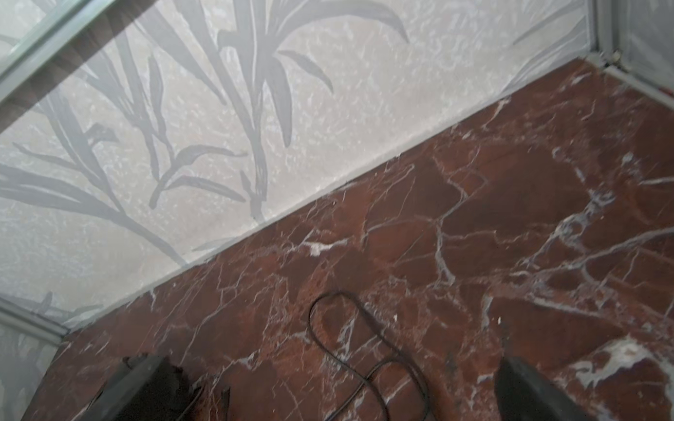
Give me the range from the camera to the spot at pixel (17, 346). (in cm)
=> 73.2
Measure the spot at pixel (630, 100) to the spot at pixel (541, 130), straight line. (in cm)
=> 8.9
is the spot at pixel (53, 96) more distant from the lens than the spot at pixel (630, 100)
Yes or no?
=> yes
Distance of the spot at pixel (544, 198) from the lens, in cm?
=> 36.1
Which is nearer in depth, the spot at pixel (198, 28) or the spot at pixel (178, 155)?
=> spot at pixel (198, 28)
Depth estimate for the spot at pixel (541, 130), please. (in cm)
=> 41.3
